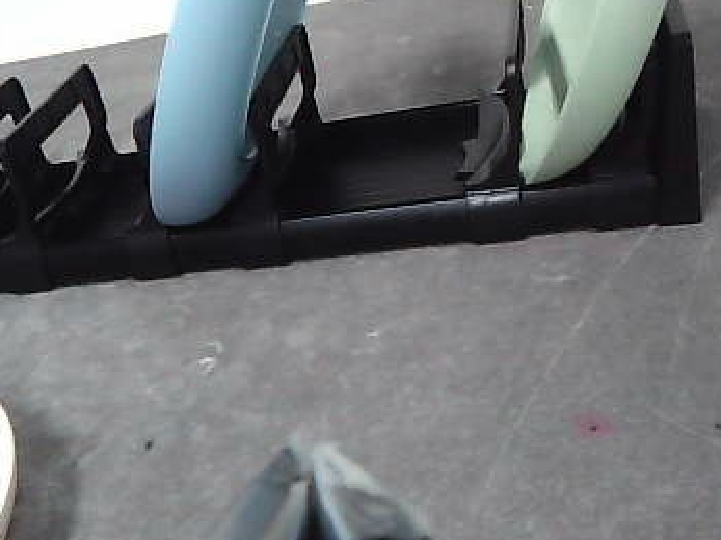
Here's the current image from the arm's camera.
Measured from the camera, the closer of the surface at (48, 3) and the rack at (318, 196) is the rack at (318, 196).
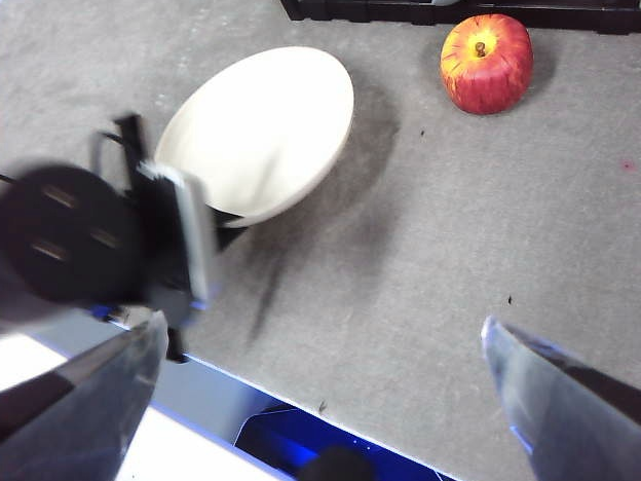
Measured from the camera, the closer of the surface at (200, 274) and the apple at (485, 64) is the surface at (200, 274).
